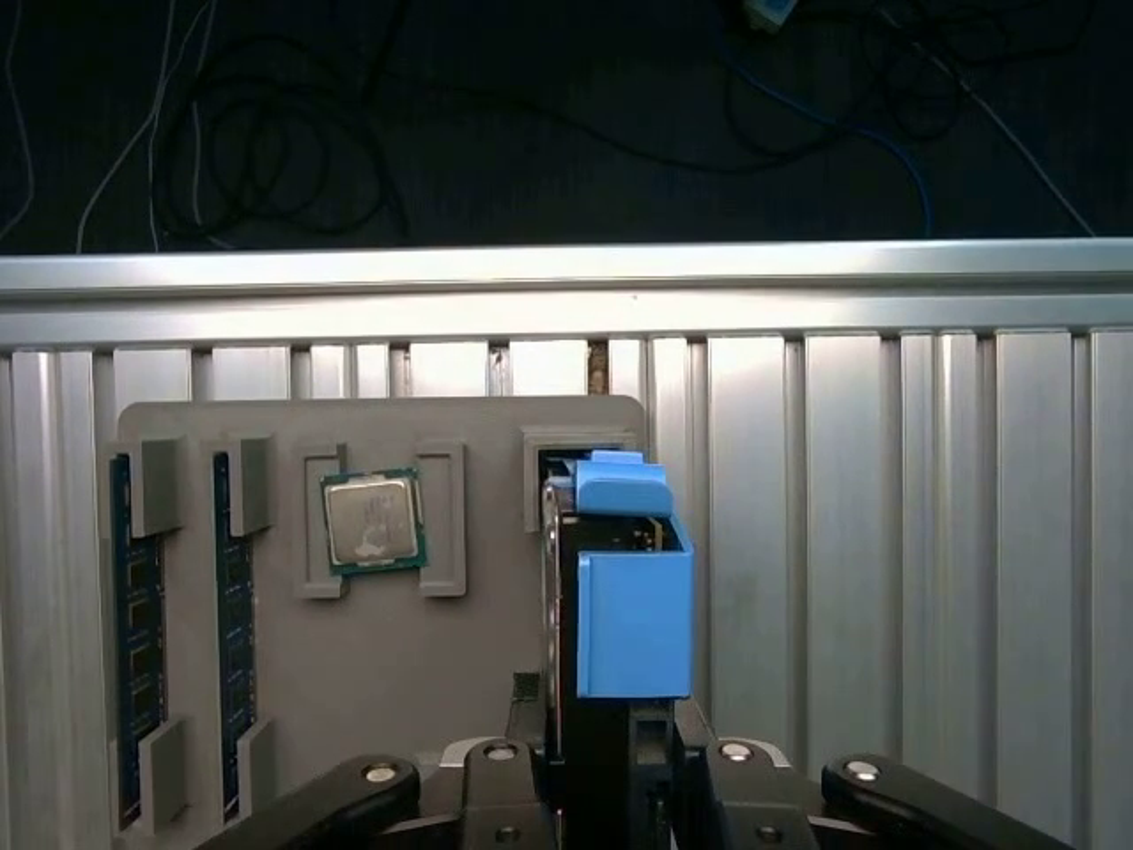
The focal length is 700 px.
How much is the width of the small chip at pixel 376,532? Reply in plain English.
In reality, the small chip at pixel 376,532 is 0.034 meters wide.
